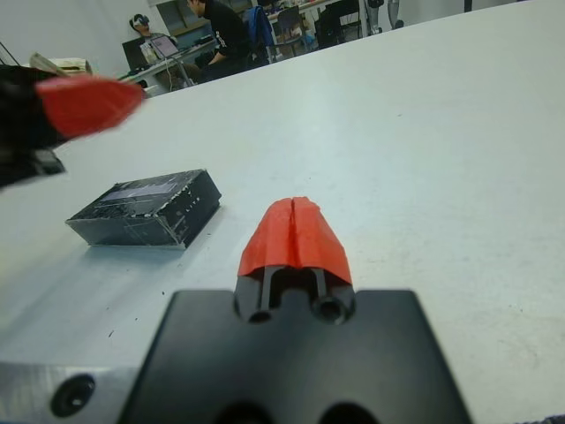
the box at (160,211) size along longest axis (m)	0.119
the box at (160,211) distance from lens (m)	0.163
